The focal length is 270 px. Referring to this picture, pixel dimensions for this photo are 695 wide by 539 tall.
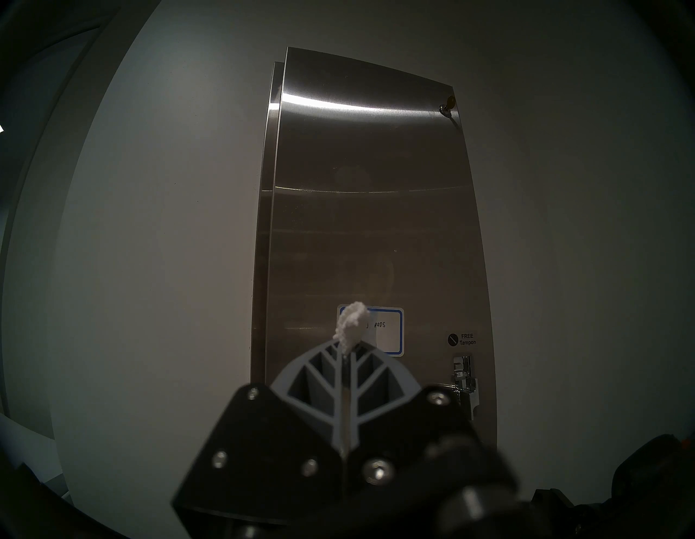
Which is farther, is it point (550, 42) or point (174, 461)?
point (550, 42)

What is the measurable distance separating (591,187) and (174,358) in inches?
34.17

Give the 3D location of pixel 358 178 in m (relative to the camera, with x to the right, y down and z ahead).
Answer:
(0.017, -0.127, 0.359)

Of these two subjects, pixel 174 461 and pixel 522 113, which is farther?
pixel 522 113

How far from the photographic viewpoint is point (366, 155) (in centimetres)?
37.3

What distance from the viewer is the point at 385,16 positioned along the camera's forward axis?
565 mm

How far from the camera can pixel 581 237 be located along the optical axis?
0.523 m

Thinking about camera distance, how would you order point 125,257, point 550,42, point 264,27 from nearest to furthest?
point 125,257 → point 264,27 → point 550,42

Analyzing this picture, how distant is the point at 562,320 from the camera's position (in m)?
0.481

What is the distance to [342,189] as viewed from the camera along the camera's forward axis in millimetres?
348

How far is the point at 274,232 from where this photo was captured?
30.8 centimetres

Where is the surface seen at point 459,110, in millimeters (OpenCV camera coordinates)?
(249, -354, 538)

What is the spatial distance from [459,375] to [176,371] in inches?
14.63

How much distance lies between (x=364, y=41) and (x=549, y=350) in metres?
0.756

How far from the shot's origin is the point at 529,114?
60.0 cm

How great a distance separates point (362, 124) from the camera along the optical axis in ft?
1.257

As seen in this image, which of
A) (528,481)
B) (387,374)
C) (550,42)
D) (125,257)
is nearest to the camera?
(387,374)

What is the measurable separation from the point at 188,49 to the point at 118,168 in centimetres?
28.9

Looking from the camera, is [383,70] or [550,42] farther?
[550,42]

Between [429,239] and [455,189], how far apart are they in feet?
0.357

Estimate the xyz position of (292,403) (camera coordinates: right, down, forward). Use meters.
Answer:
(-0.017, 0.042, 0.080)

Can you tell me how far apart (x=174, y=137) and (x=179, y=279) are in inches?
9.27

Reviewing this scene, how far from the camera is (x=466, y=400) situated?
32.5cm
